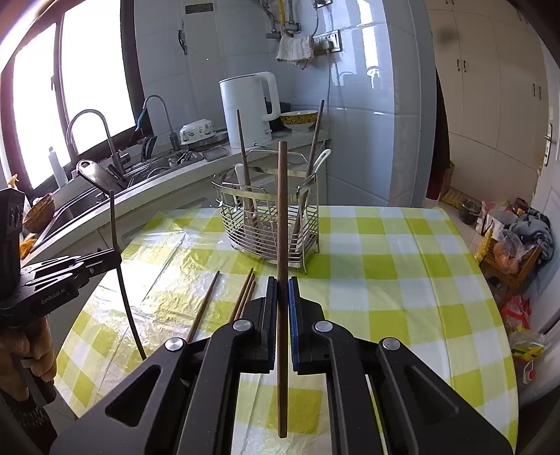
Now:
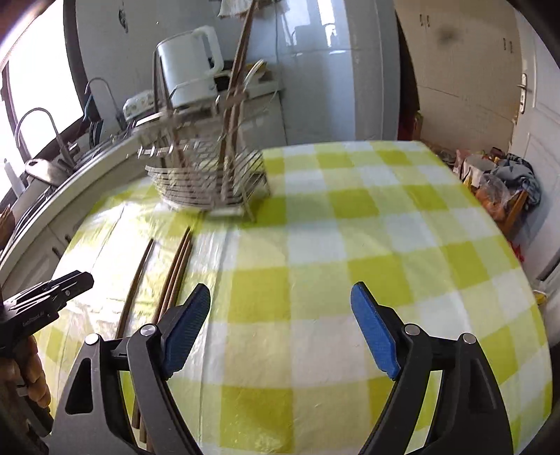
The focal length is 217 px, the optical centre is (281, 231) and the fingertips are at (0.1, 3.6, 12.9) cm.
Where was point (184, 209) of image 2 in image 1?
[248, 252]
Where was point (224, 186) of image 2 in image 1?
[289, 244]
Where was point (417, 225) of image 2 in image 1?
[424, 288]
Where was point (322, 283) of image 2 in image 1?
[350, 325]
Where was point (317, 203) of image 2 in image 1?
[353, 263]
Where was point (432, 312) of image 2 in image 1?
[422, 352]
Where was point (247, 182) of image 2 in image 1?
[306, 242]
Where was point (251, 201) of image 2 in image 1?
[306, 257]
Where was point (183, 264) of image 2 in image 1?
[249, 297]
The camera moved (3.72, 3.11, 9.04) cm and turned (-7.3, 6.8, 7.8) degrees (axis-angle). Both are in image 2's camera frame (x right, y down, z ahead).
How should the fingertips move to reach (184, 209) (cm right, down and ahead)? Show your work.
In image 1: (248, 252)
Lens distortion: too large to triangulate
Depth by eye ≈ 27.2 cm
Right of the camera ≈ -13.1 cm
Down from the camera ≈ -3.0 cm
Offset = (right, down, depth) − fingertips = (-13.1, -3.0, 27.2) − (0.1, 3.6, 12.9) = (-13.2, -6.6, 14.3) cm
Is that point where the fingertips would close? no
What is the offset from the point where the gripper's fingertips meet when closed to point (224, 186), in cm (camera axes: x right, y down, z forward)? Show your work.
In image 1: (289, 244)
Lens distortion: too large to triangulate
Depth by eye ≈ 23.6 cm
Right of the camera ≈ -6.4 cm
Down from the camera ≈ -5.1 cm
Offset = (right, down, depth) − fingertips = (-6.4, -5.1, 23.6) − (0.1, 3.6, 12.9) = (-6.5, -8.7, 10.7) cm
Is that point where the fingertips would close? no
